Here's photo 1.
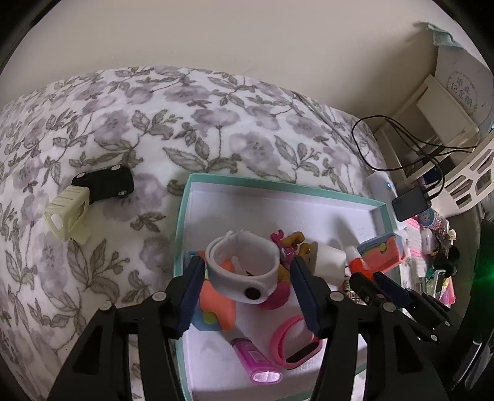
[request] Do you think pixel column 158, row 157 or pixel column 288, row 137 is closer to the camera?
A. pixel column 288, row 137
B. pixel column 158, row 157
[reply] B
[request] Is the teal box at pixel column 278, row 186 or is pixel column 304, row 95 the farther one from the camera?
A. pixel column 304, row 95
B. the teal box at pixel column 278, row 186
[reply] A
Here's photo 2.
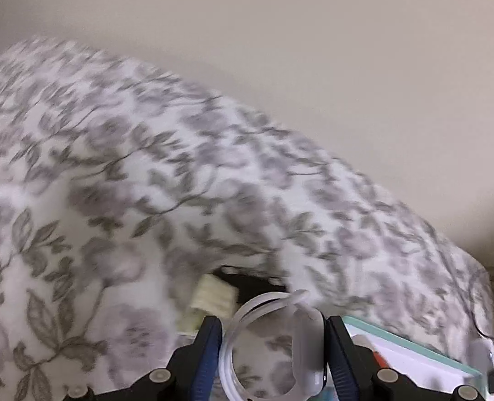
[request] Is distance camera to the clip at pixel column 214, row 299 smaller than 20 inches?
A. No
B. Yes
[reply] B
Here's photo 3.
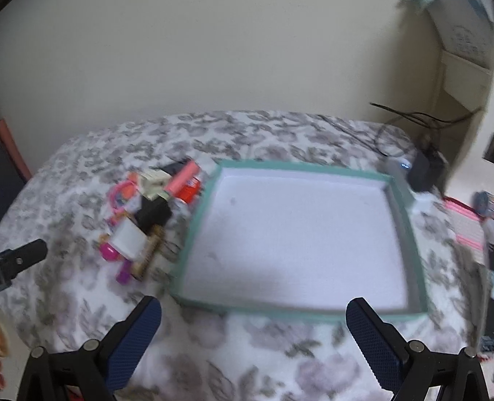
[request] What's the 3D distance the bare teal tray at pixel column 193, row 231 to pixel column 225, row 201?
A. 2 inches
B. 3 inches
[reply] B
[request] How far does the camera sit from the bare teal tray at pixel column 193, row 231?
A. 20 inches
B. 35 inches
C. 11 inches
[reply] C
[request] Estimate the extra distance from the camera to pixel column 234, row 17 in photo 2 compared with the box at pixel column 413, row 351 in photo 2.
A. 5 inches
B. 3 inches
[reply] A
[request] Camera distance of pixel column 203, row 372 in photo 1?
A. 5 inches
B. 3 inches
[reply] A
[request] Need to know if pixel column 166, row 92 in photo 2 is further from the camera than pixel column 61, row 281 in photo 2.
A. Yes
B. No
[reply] A
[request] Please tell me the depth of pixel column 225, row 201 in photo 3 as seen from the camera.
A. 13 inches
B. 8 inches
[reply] A
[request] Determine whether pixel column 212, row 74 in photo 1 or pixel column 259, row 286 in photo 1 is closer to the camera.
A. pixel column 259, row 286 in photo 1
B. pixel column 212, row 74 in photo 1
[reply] A
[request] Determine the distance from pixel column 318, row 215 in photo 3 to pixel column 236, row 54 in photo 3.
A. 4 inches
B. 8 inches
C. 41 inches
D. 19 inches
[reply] D
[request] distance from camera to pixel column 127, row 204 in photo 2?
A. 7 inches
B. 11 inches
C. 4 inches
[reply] B
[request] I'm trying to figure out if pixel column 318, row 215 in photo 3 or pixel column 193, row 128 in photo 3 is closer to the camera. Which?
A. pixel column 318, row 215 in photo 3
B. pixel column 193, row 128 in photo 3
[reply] A
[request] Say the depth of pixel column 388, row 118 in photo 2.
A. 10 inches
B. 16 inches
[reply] B
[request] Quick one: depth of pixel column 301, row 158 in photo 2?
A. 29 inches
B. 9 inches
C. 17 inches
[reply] C
